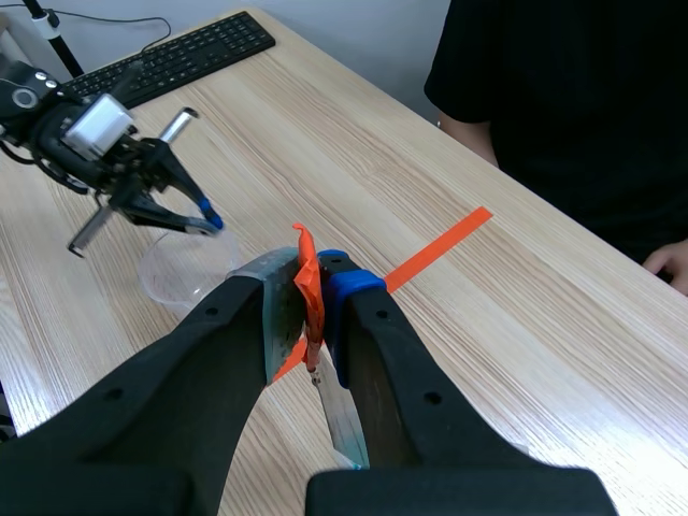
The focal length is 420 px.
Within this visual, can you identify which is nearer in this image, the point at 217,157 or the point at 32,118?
the point at 32,118

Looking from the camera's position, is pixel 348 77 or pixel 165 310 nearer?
pixel 165 310

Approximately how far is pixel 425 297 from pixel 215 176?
0.330 m

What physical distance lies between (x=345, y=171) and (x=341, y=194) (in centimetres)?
4.1

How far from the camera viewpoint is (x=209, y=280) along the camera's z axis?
48.2cm

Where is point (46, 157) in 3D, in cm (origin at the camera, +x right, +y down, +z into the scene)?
(-25.4, -8.2, 34.6)

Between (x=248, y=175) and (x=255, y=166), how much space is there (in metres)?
0.019

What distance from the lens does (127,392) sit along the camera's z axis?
64mm

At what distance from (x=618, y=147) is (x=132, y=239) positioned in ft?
2.038

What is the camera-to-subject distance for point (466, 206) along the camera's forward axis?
52.0 centimetres

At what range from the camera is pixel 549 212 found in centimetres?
50.6

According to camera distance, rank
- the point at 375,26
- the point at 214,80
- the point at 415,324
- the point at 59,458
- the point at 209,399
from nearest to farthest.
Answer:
the point at 59,458, the point at 209,399, the point at 415,324, the point at 214,80, the point at 375,26

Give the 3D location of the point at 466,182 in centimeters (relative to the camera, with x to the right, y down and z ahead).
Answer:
(14.9, -9.5, 54.2)

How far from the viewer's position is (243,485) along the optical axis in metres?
0.365

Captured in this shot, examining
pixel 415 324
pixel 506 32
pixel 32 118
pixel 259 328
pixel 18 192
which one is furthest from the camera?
pixel 18 192

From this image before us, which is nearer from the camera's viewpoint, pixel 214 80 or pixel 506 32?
pixel 506 32

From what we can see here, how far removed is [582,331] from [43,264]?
2.041 ft

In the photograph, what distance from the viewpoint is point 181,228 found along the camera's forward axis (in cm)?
37.8

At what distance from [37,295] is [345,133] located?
0.441 metres

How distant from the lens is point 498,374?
1.327 feet

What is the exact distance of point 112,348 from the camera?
444 mm

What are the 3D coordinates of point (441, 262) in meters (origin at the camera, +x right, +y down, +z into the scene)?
(0.103, 0.008, 0.478)

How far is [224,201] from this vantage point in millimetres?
550
